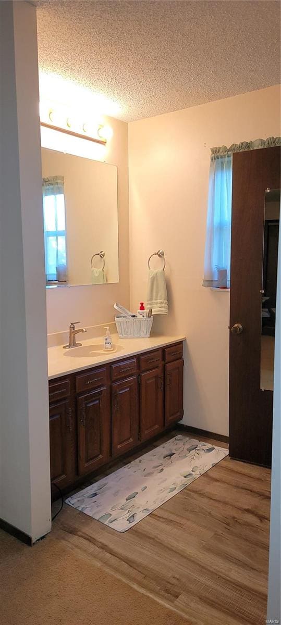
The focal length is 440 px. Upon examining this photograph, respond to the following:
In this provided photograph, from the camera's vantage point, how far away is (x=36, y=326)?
2.15 metres

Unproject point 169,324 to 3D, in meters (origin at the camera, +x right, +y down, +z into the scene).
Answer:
(0.24, 0.10, 3.66)

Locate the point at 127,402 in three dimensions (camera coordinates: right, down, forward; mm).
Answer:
(-89, 613, 3000)

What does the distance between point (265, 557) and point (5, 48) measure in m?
2.68

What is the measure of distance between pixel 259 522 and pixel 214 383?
1182 millimetres

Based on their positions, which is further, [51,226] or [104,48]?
[51,226]

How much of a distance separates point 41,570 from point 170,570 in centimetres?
60

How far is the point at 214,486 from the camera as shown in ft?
9.13

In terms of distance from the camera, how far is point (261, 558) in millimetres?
2137

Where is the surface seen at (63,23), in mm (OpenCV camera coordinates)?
(-366, -1385, 2105)

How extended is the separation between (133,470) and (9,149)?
2.13 m

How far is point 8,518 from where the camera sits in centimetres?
233

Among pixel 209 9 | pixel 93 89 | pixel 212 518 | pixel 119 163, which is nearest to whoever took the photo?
pixel 209 9

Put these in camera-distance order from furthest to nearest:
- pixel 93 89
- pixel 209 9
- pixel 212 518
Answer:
pixel 93 89, pixel 212 518, pixel 209 9

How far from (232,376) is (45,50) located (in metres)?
2.32

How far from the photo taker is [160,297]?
3.53 meters

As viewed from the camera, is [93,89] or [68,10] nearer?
[68,10]

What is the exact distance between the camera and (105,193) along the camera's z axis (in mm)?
3516

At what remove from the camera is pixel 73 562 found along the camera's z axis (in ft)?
6.89

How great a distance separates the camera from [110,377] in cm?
285

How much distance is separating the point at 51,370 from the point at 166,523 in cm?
105

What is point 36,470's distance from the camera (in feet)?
7.27

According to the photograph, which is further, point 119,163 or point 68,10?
point 119,163
